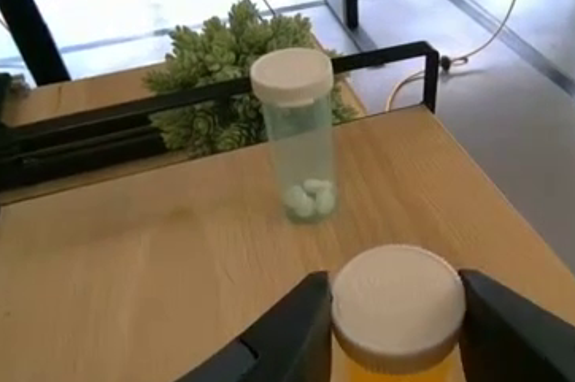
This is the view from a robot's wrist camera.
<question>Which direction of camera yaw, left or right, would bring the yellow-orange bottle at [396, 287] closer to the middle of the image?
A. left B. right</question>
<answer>B</answer>
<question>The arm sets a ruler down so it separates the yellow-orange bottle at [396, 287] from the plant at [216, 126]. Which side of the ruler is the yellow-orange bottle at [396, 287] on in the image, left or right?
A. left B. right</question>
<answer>B</answer>
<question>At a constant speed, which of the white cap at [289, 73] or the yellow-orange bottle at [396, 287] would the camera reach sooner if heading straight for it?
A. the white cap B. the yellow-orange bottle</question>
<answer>B</answer>
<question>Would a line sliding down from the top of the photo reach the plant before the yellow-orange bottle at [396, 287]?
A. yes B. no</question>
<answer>A</answer>
